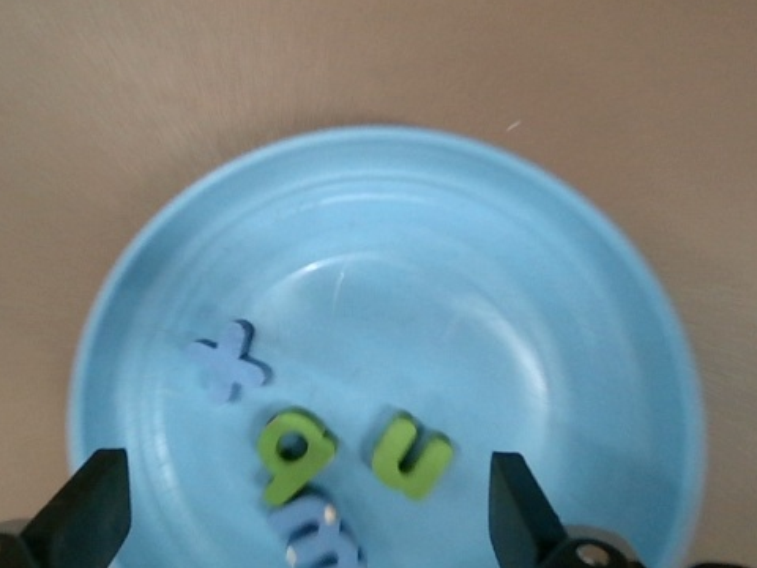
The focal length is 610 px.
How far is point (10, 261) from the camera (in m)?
0.226
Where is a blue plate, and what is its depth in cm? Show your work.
Pixel: (500, 280)
Edge pixels: (73, 377), (696, 377)
Apparent span = 696 - 73 = 623 px
True span: about 19.9 cm
Distance = focal length * true span / apparent span = 610 * 19.9 / 623 = 19.5 cm
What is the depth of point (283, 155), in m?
0.196
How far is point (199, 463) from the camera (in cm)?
21.8
